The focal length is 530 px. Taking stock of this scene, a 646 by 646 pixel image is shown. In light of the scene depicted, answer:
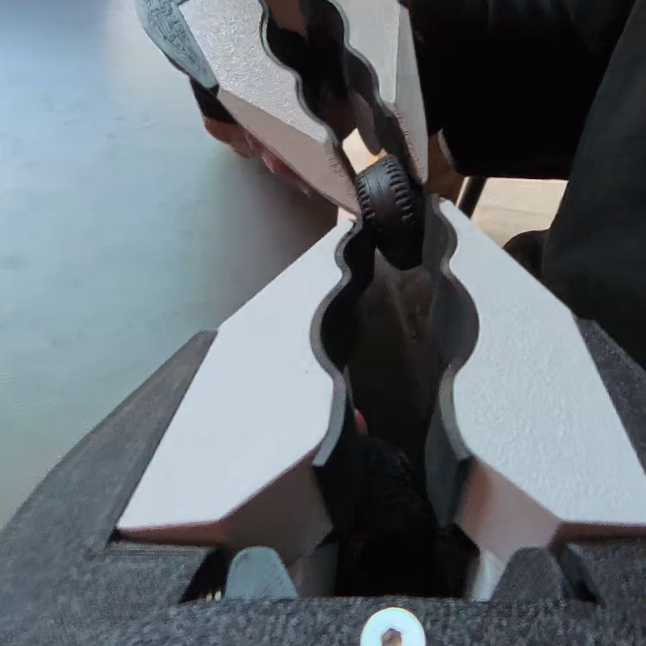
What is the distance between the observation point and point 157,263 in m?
0.23

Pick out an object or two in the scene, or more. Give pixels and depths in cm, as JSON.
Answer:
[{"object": "small black Lego tyre", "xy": [388, 200], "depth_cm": 13.3}]

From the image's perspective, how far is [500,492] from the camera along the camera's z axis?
0.07m

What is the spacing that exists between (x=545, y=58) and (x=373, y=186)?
23.7cm

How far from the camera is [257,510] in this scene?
0.07 meters

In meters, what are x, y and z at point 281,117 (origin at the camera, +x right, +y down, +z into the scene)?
(-0.011, -0.062, 0.155)

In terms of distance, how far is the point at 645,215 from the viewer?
21.8 cm

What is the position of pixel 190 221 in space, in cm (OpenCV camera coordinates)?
(-5.7, -4.8, 24.8)

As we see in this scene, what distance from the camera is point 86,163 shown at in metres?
0.26

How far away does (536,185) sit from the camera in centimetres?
149.8

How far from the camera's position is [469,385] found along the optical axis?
0.268 feet

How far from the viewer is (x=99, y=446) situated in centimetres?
8.1
